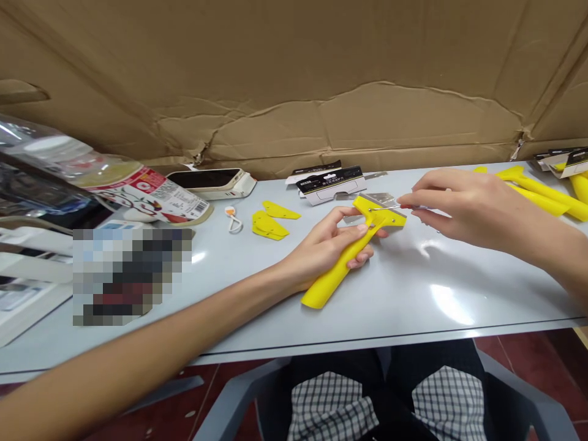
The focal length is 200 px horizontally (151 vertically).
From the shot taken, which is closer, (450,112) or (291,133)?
(450,112)

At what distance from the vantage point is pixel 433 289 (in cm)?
19.6

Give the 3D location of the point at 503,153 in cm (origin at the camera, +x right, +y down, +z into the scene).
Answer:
(41.8, -19.5, 27.7)

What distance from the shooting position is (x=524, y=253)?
0.097m

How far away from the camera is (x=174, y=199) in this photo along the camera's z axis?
424mm

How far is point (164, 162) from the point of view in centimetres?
55.0

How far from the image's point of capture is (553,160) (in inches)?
7.73

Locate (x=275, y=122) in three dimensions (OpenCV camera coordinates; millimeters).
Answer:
(-29, -234, 405)

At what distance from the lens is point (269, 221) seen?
39.6cm

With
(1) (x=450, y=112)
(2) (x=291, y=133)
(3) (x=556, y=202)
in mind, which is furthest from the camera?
(2) (x=291, y=133)

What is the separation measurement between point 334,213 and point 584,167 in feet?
1.407

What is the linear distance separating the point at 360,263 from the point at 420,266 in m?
0.082

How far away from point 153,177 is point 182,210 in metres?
0.071

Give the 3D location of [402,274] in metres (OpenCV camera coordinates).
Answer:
(0.130, 0.095, 0.226)

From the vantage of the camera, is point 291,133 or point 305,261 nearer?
point 305,261

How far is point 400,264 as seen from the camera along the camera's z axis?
0.236 metres

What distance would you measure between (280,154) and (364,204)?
0.900 feet

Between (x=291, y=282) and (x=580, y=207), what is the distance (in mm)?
426

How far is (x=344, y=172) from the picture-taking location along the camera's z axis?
334 millimetres

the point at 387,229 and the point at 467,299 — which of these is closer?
the point at 467,299

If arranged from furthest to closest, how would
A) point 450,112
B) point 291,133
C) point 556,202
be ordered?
point 291,133, point 450,112, point 556,202

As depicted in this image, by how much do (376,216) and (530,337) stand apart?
102.7cm

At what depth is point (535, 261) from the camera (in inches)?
3.70
